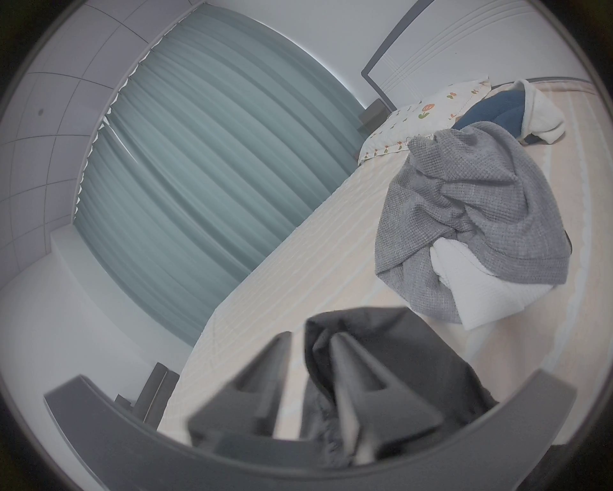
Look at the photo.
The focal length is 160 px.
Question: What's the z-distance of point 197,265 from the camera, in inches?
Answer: Maybe 55.9 in.

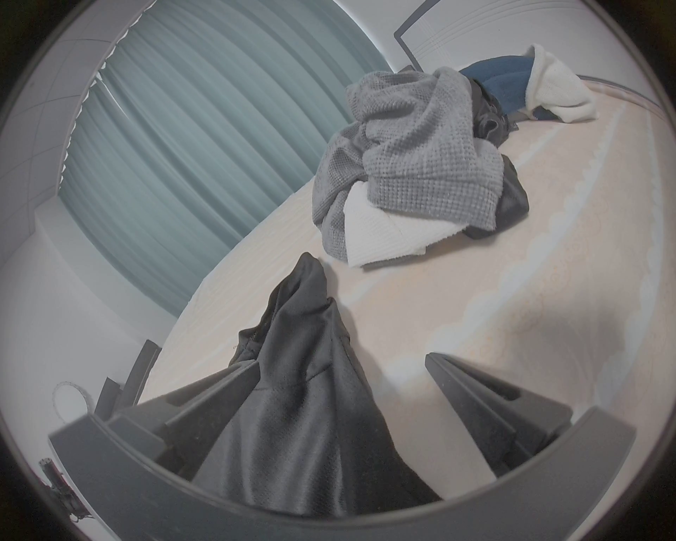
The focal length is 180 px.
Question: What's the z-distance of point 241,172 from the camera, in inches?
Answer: Maybe 44.5 in.

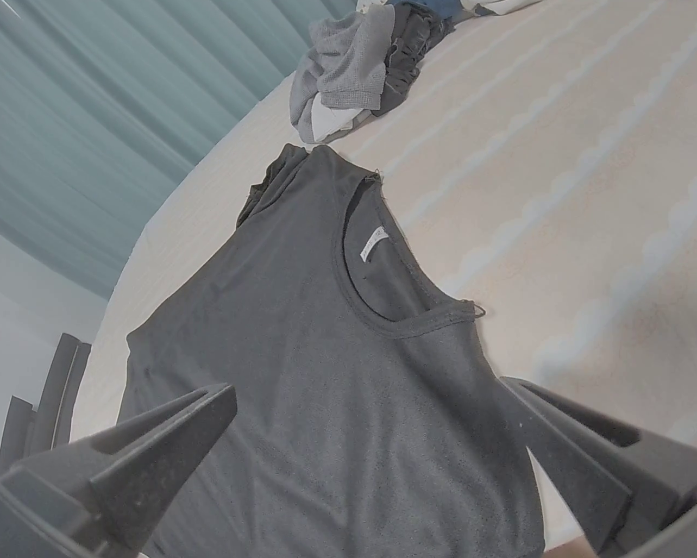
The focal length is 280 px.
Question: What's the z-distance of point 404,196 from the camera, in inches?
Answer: Maybe 9.6 in.

